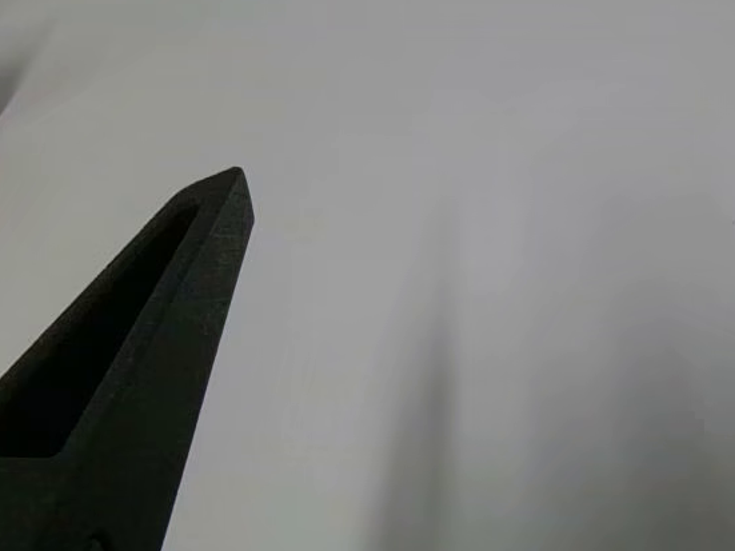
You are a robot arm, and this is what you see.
What's the camera depth reading for the spot at pixel (442, 346)?
Answer:
Measured from the camera, the spot at pixel (442, 346) is 24.8 centimeters away.
What's the camera depth reading for the spot at pixel (496, 514)?
Answer:
Measured from the camera, the spot at pixel (496, 514) is 20.7 centimeters away.
What's the camera depth reading for the spot at pixel (580, 538)?
Answer:
Measured from the camera, the spot at pixel (580, 538) is 19.7 centimeters away.
What's the camera depth reading for the spot at pixel (706, 439)?
Answer:
Measured from the camera, the spot at pixel (706, 439) is 20.6 centimeters away.
What's the camera depth reading for the spot at pixel (539, 372)?
Answer:
Measured from the camera, the spot at pixel (539, 372) is 23.3 centimeters away.
